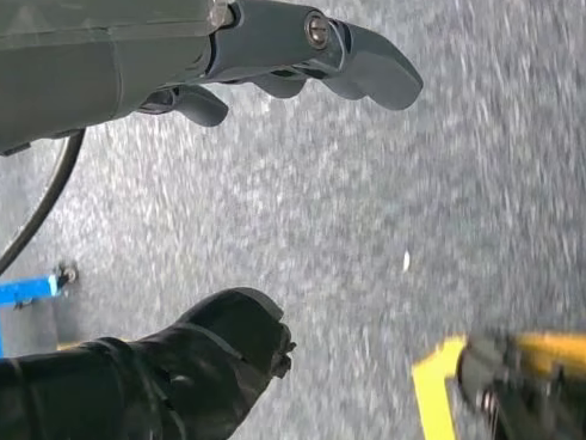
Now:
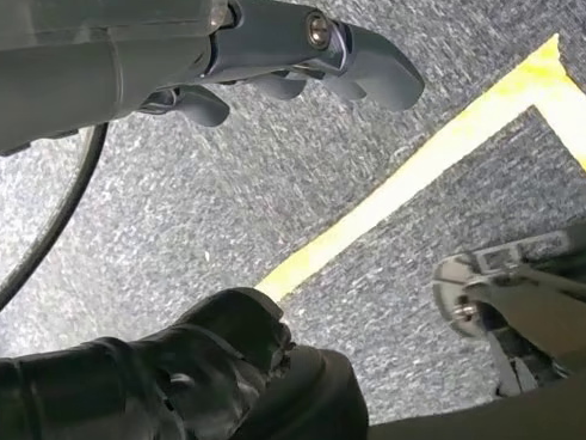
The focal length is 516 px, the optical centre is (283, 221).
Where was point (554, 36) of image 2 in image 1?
out of view
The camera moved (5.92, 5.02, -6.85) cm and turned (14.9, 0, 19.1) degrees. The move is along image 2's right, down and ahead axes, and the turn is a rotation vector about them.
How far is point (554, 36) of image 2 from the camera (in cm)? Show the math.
In image 1: out of view, so can't triangulate
Depth by eye ≈ 21.8 cm
